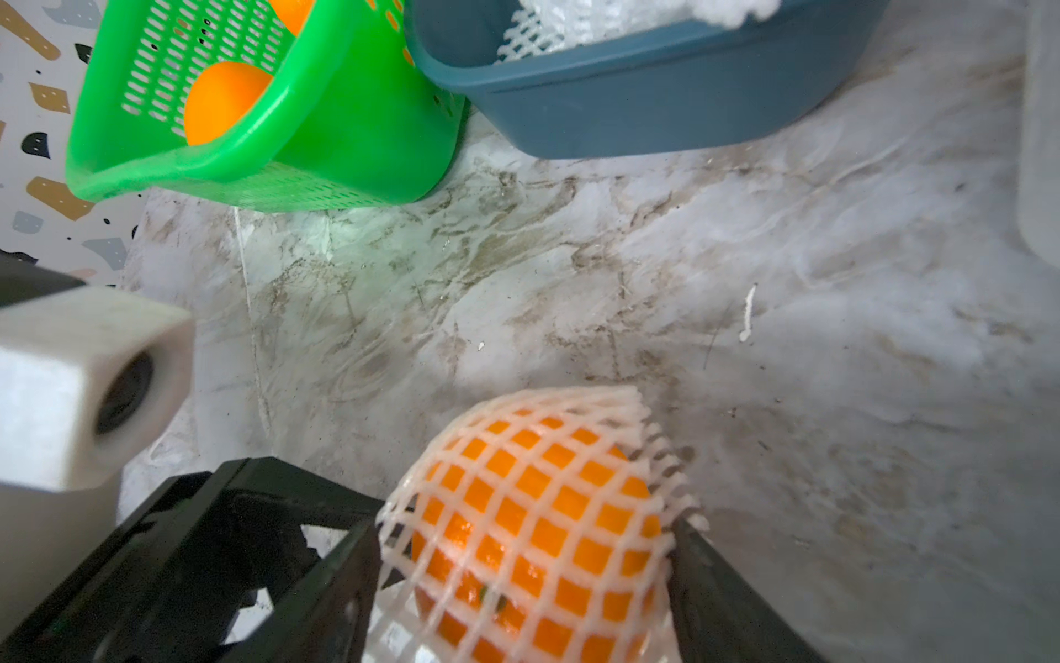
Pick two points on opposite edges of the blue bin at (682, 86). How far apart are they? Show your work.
Actual span ≈ 13.2 cm
Opposite edges: (430, 79), (843, 79)
Span in the image = 843 − 430 = 413 px
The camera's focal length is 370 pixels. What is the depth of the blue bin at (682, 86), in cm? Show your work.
Depth = focal length × actual span / span in the image = 370 × 13.2 / 413 = 11.8 cm
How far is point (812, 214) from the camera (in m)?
0.13
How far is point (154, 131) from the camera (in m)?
0.25
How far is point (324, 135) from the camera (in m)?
0.15
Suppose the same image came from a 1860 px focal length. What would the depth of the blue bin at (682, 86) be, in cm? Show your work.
Depth = focal length × actual span / span in the image = 1860 × 13.2 / 413 = 59.4 cm
